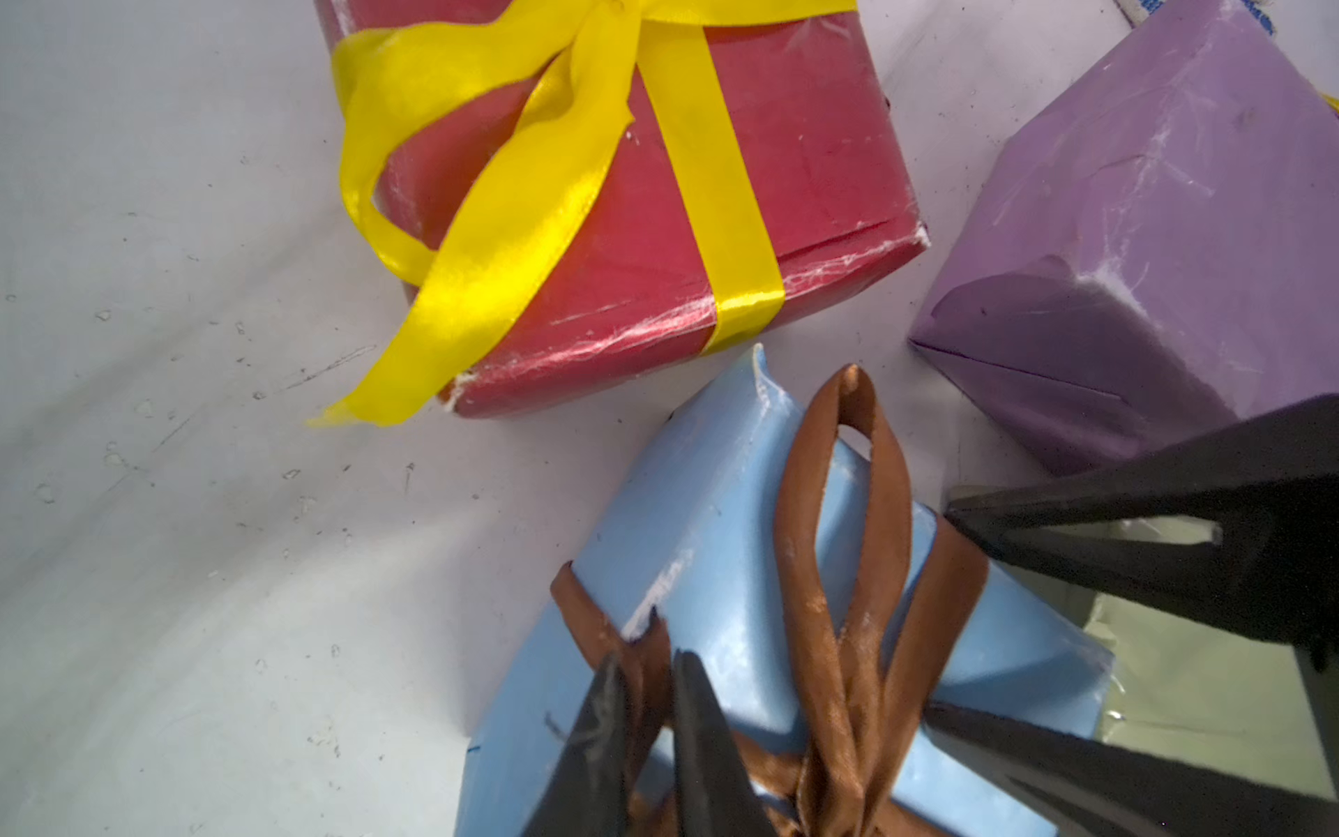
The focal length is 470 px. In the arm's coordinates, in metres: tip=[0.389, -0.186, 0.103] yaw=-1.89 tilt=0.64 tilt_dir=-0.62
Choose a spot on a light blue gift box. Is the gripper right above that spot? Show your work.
Light blue gift box: pixel (711, 580)
Going straight down, the gripper lands at: (659, 678)
Gap right in the image ≈ 0.012 m
Gap up in the image ≈ 0.017 m
Image right, in the arm's axes = (cos(yaw), sin(yaw)) = (cos(-1.89), sin(-1.89)) = (-0.314, -0.949)
Image up, in the arm's axes = (-sin(yaw), cos(yaw)) = (0.949, -0.314)
Move = gap right × image right + gap up × image up = 0.012 × (-0.314, -0.949) + 0.017 × (0.949, -0.314) = (0.012, -0.017) m
Goal = tip + move = (0.389, -0.186) + (0.012, -0.017) = (0.401, -0.203) m
Length of the move = √(0.012² + (-0.017)²) = 0.021 m
Lined up (within 0.02 m)? 0.021 ≥ 0.02, so no
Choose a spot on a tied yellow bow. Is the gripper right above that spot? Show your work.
Tied yellow bow: pixel (508, 204)
Going straight down, the gripper lands at: (659, 678)
Gap right in the image ≈ -0.031 m
Gap up in the image ≈ 0.085 m
Image right, in the arm's axes = (cos(yaw), sin(yaw)) = (cos(-1.89), sin(-1.89)) = (-0.314, -0.949)
Image up, in the arm's axes = (-sin(yaw), cos(yaw)) = (0.949, -0.314)
Move = gap right × image right + gap up × image up = -0.031 × (-0.314, -0.949) + 0.085 × (0.949, -0.314) = (0.090, 0.003) m
Goal = tip + move = (0.389, -0.186) + (0.090, 0.003) = (0.479, -0.183) m
Length of the move = √(0.090² + 0.003²) = 0.090 m
Lined up (within 0.02 m)? 0.090 ≥ 0.02, so no
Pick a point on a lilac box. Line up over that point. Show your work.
Lilac box: pixel (1160, 218)
Going straight down, the gripper lands at: (659, 678)
Gap right in the image ≈ 0.161 m
Gap up in the image ≈ 0.112 m
Image right, in the arm's axes = (cos(yaw), sin(yaw)) = (cos(-1.89), sin(-1.89)) = (-0.314, -0.949)
Image up, in the arm's axes = (-sin(yaw), cos(yaw)) = (0.949, -0.314)
Move = gap right × image right + gap up × image up = 0.161 × (-0.314, -0.949) + 0.112 × (0.949, -0.314) = (0.056, -0.188) m
Goal = tip + move = (0.389, -0.186) + (0.056, -0.188) = (0.445, -0.374) m
Length of the move = √(0.056² + (-0.188)²) = 0.196 m
Lined up already (within 0.02 m)? 0.196 ≥ 0.02, so no
